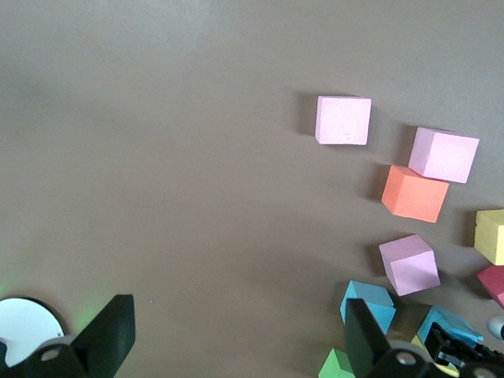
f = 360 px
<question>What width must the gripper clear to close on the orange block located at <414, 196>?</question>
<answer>3.1 inches.</answer>
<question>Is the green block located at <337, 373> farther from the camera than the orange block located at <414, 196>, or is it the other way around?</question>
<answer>The green block.</answer>
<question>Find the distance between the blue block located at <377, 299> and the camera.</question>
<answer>22.0 inches.</answer>
